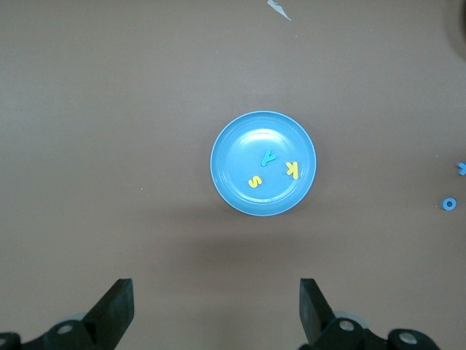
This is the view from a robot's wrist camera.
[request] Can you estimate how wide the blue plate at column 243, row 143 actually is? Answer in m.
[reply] 0.197 m.
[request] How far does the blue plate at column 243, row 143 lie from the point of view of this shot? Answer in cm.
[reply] 54.1 cm.
